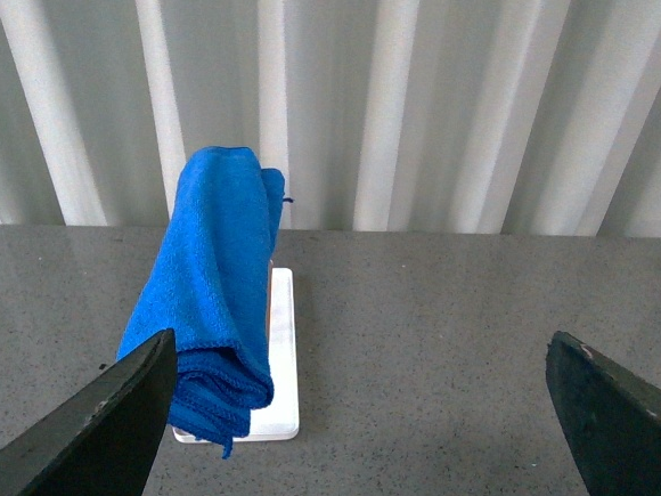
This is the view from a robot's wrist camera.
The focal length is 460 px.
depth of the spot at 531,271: 25.2 inches
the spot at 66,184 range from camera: 25.3 inches
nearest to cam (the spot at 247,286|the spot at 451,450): the spot at 247,286
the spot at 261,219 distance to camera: 16.0 inches
